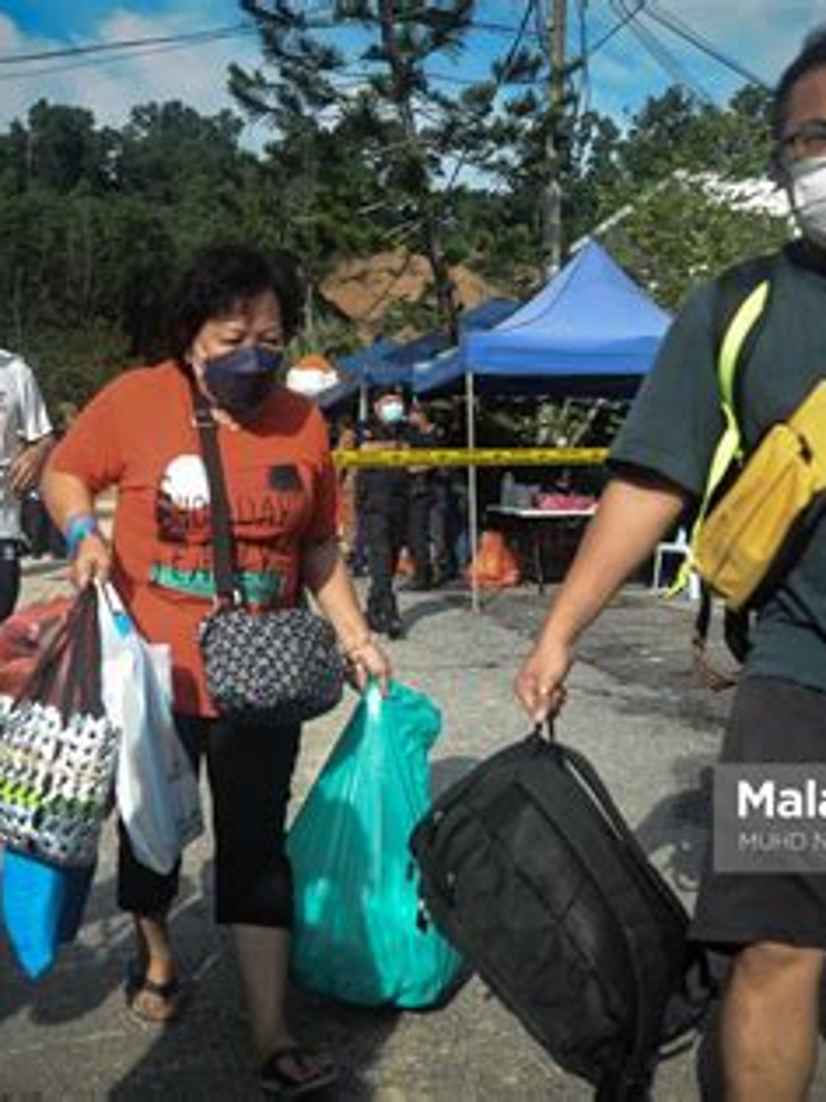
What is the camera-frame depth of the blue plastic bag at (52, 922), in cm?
232.6
